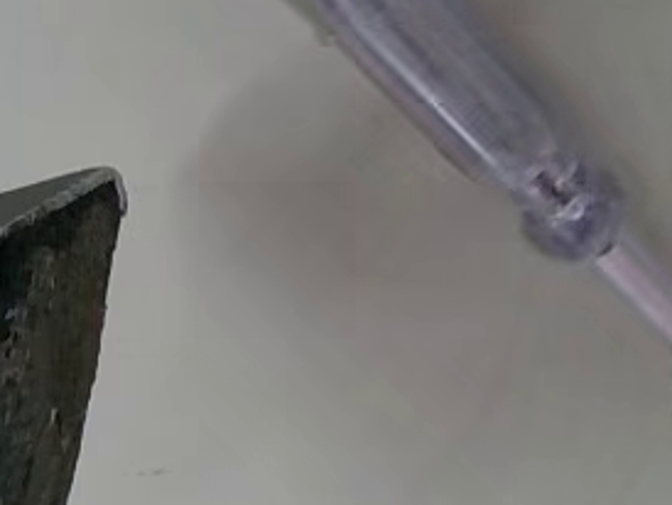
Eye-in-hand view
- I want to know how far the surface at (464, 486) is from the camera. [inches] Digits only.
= 5.4
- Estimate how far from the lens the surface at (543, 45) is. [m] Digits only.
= 0.110
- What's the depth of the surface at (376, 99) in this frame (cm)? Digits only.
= 11.3
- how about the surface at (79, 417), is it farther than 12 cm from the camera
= Nope.
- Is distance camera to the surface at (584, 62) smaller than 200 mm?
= Yep.
